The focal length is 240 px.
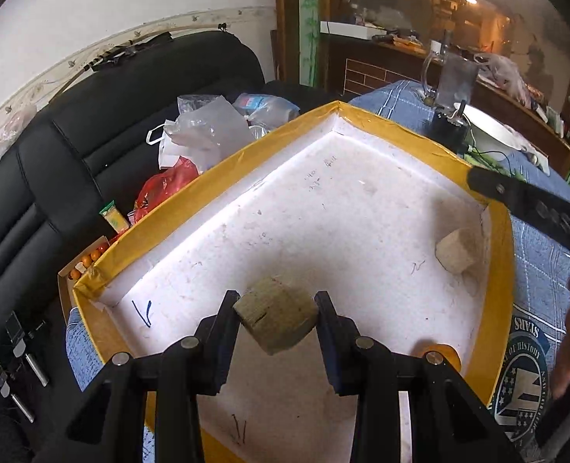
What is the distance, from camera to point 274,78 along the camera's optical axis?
126.1cm

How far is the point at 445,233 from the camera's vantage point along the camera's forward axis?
190 mm

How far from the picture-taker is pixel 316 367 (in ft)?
0.411

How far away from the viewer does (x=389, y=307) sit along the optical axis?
14.9 cm

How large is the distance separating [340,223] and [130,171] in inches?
27.28

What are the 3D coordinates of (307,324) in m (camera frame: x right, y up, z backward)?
(0.010, -0.038, -0.093)

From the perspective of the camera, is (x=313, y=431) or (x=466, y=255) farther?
(x=466, y=255)

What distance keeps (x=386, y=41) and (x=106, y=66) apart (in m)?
1.035

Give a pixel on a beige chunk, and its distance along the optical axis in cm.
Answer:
[276,316], 9.1 cm

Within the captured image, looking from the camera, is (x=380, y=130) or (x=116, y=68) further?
(x=116, y=68)

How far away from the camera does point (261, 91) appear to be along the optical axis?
0.964 meters

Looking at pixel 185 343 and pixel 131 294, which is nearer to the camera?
pixel 185 343

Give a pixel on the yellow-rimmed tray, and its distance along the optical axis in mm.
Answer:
[217, 174], 164 mm

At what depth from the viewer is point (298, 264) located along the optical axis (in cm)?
16.6

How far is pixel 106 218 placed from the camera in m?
0.575

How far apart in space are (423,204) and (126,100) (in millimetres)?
831

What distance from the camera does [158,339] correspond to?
0.409 feet

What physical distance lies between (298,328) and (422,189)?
0.214m

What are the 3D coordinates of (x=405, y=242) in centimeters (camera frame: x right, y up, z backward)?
(10.1, -0.9, -18.3)
